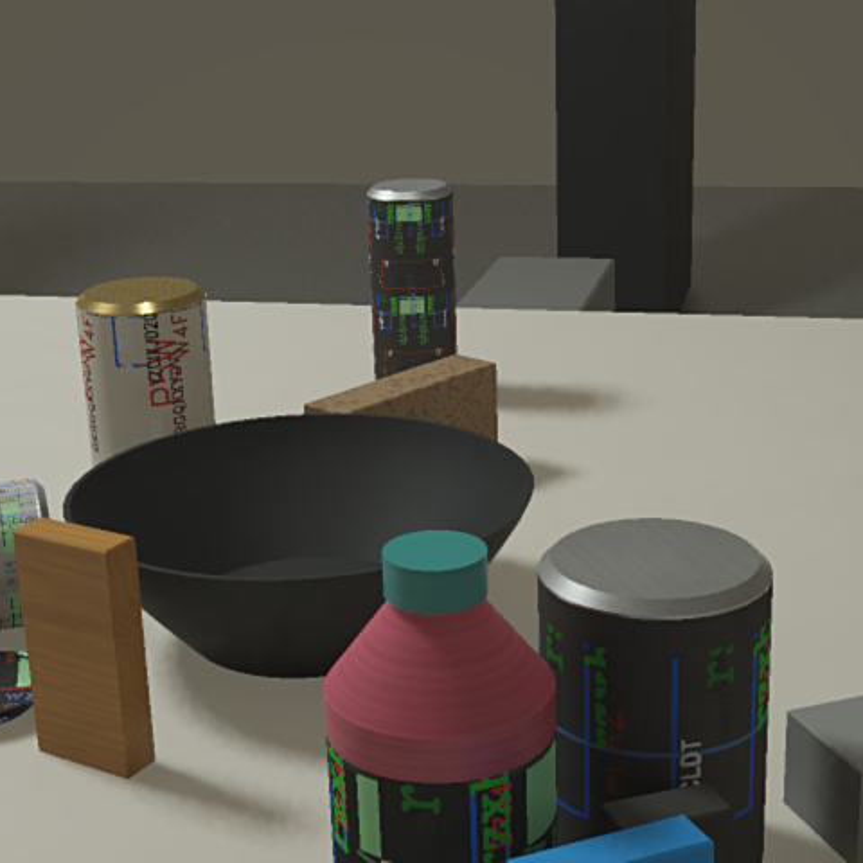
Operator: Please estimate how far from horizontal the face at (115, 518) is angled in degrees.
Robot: 55
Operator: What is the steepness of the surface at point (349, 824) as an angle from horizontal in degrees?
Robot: 90
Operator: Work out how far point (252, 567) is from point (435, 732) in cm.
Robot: 34.9
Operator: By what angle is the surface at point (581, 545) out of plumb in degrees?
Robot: 90
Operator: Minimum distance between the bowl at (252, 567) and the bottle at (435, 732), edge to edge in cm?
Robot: 11.7
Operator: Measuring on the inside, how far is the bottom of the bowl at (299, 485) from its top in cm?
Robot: 5.8
